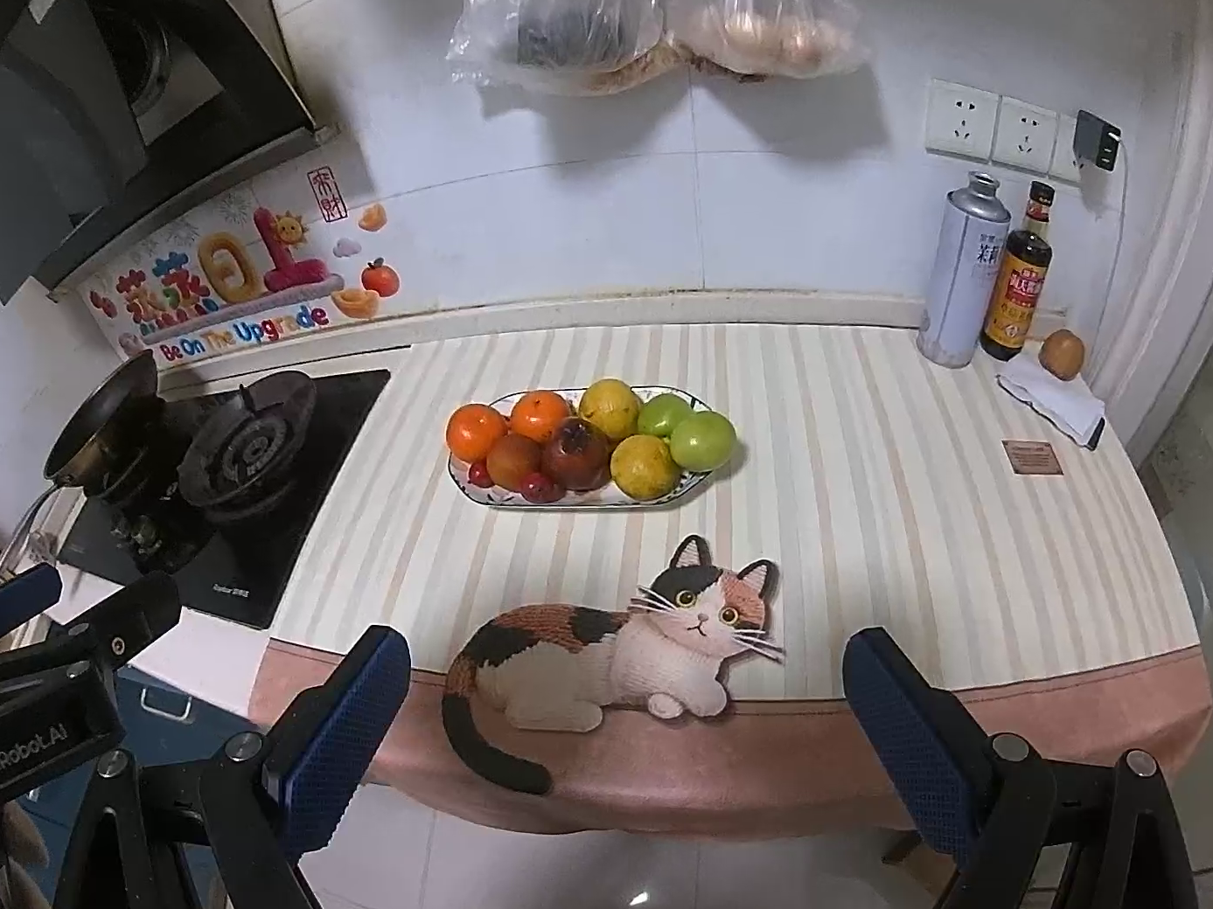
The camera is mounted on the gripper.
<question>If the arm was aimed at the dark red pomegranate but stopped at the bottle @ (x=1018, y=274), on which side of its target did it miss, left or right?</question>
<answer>right</answer>
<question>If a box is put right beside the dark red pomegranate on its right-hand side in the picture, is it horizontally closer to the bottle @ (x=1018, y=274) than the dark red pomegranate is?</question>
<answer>yes</answer>
